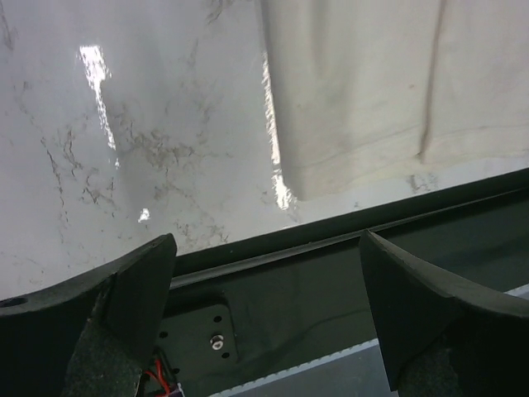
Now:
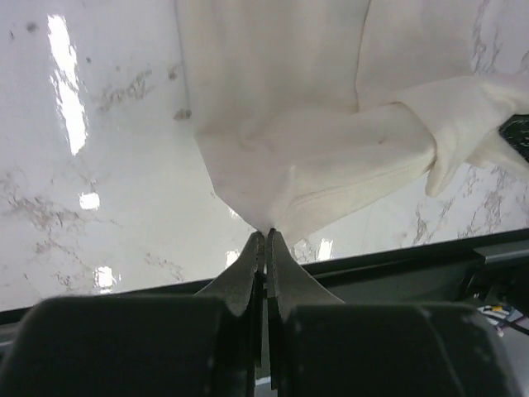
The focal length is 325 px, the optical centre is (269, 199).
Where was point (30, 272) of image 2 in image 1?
[150, 222]
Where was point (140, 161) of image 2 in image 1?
[252, 79]
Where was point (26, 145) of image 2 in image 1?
[139, 70]
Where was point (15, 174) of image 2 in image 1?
[131, 106]
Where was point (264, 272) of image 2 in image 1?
on the gripper
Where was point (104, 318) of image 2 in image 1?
on the gripper
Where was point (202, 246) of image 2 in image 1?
[319, 179]
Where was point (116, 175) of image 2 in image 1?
[230, 98]
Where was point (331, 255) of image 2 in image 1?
[452, 182]
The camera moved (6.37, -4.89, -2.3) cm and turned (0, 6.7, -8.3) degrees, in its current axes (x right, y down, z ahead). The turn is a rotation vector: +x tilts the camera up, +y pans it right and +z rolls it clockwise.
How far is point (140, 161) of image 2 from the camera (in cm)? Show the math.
Match in image 1: (252, 79)
Lens distortion: small
With the camera's turn undone = (252, 79) rotated by (0, -6.7, 8.3) degrees = (231, 74)
Shift in x = 231 - 140 = 91 px
Pixels from centre = 231 - 269 = -38 px
Depth = (focal length × move right - pixels from centre × move ahead) / shift = (325 × 6.37 - (-38) × (-2.3)) / 91 = (2070.25 - 87.4) / 91 = 1982.85 / 91 = 21.8 cm
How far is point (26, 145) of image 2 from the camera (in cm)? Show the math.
Match in image 1: (139, 70)
Lens distortion: small
With the camera's turn undone = (139, 70) rotated by (0, -6.7, 8.3) degrees = (114, 42)
Shift in y = 42 - 145 = -103 px
Pixels from centre = 42 - 199 = -157 px
Depth = (focal length × move down - pixels from centre × move ahead) / shift = (325 × (-4.89) - (-157) × (-2.3)) / (-103) = (-1589.25 - 361.1) / (-103) = -1950.35 / (-103) = 18.9 cm
